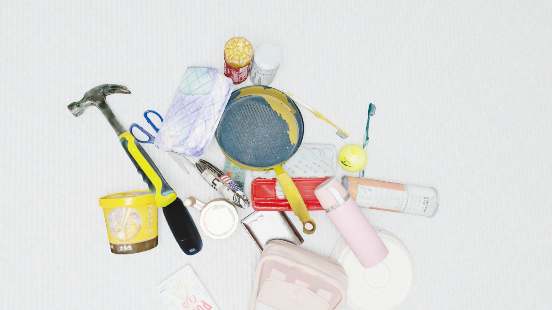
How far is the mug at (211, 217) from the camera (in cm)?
83.6
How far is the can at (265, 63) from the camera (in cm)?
85.5
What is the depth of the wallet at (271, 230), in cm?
89.2
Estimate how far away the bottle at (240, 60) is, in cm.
83.4
